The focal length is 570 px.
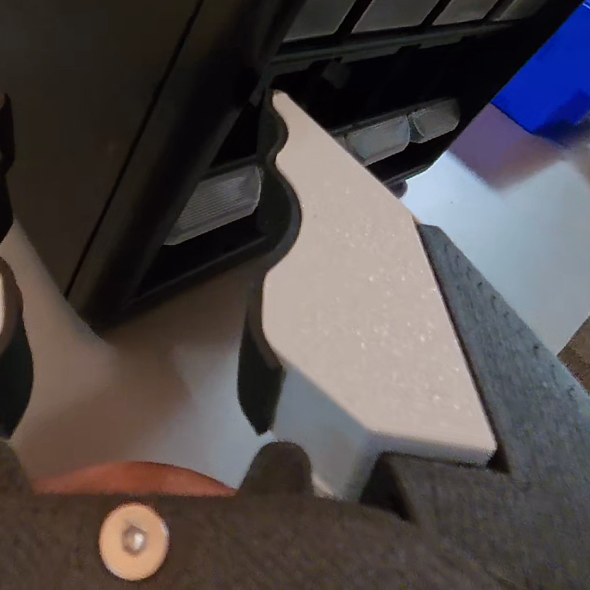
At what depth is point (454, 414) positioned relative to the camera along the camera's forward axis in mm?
77

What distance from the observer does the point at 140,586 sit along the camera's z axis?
5.4cm

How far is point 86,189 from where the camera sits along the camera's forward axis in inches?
6.33

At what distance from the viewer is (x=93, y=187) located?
0.519 feet

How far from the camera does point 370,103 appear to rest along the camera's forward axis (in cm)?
25.3
